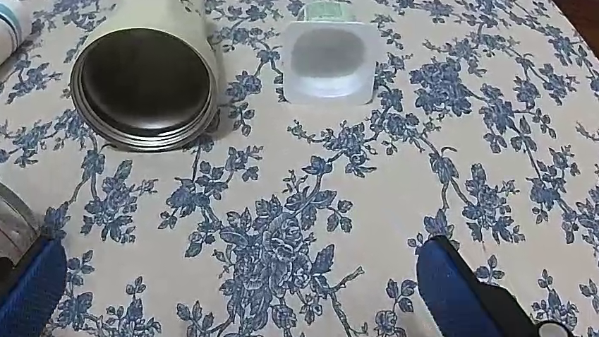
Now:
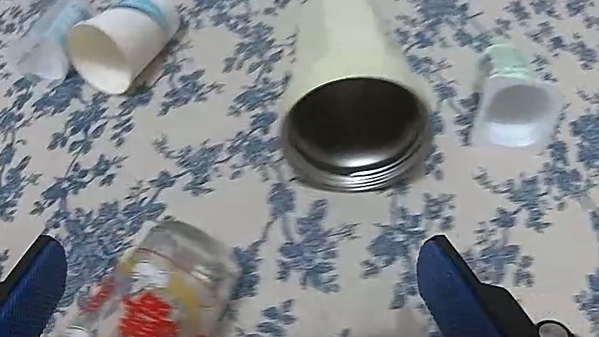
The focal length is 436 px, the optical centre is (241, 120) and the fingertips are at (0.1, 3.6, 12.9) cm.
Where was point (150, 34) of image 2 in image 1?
[2, 34]
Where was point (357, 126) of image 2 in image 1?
[150, 87]
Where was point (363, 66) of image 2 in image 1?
[137, 21]
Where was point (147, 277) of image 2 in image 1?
out of view
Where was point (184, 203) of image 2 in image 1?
[13, 173]
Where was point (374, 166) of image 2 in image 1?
[176, 126]
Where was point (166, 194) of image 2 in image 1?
[0, 168]
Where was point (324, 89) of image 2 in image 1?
[99, 46]
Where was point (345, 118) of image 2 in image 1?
[136, 79]
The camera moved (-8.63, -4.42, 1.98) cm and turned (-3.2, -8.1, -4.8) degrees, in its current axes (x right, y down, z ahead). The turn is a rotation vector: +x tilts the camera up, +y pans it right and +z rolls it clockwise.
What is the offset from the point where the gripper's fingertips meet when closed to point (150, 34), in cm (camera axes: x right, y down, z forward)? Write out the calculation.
In image 1: (2, 34)
Lens distortion: too large to triangulate
Depth by eye ≈ 35.3 cm
Right of the camera ≈ -7.6 cm
Down from the camera ≈ -7.2 cm
From the fingertips = (right, down, depth) - fingertips = (-7.6, -7.2, 35.3) - (0.1, 3.6, 12.9) = (-7.7, -10.8, 22.4) cm
Between the fingers? no
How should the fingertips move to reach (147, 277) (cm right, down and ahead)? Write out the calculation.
In image 1: out of view, so can't triangulate
Depth by eye ≈ 18.7 cm
Right of the camera ≈ -4.3 cm
Down from the camera ≈ 7.2 cm
From the fingertips = (right, down, depth) - fingertips = (-4.3, 7.2, 18.7) - (0.1, 3.6, 12.9) = (-4.4, 3.6, 5.8) cm
Between the fingers? no
